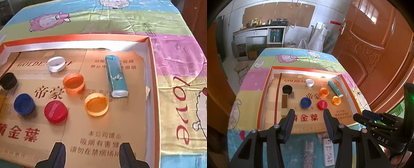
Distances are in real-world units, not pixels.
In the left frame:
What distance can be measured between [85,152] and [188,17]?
964 mm

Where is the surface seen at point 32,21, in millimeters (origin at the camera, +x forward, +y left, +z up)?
(441, 206, 192)

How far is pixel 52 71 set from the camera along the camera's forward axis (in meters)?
0.266

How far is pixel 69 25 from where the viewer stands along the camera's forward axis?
0.386 m

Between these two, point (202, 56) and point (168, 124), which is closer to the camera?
point (168, 124)

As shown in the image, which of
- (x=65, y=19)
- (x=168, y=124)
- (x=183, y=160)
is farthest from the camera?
(x=65, y=19)

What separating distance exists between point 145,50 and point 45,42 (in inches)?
7.35

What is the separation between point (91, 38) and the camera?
29.1cm

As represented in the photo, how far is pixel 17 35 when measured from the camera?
15.45 inches

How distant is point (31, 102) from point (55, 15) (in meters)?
0.320

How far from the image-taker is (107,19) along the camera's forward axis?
1.289 feet

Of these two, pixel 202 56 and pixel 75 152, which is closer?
pixel 75 152

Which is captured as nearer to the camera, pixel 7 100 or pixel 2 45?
pixel 7 100

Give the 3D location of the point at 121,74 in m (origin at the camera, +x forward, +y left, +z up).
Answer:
(0.240, -0.025, 0.014)

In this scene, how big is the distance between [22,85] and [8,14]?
6.321ft

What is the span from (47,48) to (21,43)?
0.060m

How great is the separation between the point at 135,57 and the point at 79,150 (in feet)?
0.577

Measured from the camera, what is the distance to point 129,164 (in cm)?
8.9

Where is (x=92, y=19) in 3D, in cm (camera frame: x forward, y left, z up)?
(39.5, 2.5, 16.1)

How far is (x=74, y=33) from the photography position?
357 millimetres

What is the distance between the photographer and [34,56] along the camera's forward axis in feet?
1.024

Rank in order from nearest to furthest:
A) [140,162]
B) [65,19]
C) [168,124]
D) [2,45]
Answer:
[140,162], [168,124], [2,45], [65,19]

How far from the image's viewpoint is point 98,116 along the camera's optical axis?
21.1 centimetres
